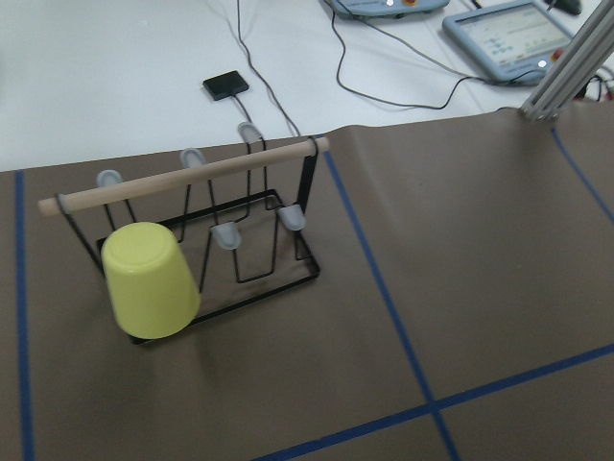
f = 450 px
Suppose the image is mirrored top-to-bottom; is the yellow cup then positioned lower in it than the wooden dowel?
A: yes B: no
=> B
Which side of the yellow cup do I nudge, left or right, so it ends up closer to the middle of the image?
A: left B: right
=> A
